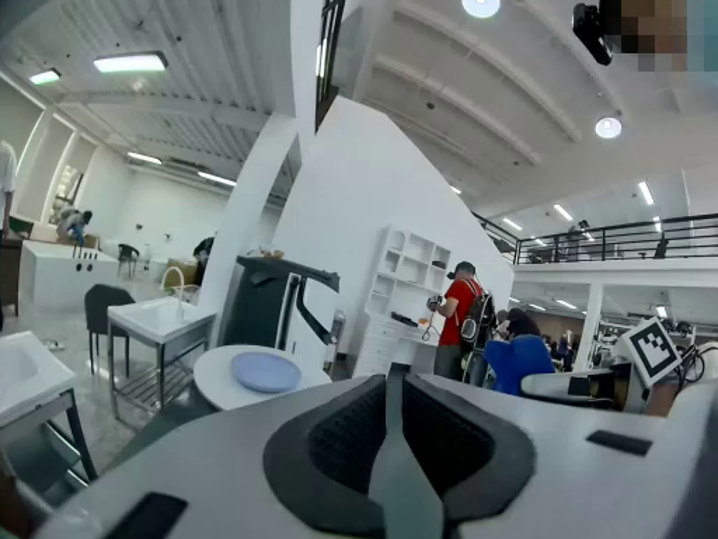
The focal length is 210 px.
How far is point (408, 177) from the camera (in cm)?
297.9
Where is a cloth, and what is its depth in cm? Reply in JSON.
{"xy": [457, 291], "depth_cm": 170.0}
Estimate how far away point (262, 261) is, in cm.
118.7
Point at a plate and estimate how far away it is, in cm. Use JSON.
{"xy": [255, 371], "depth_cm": 60.1}
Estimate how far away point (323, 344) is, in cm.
135.5
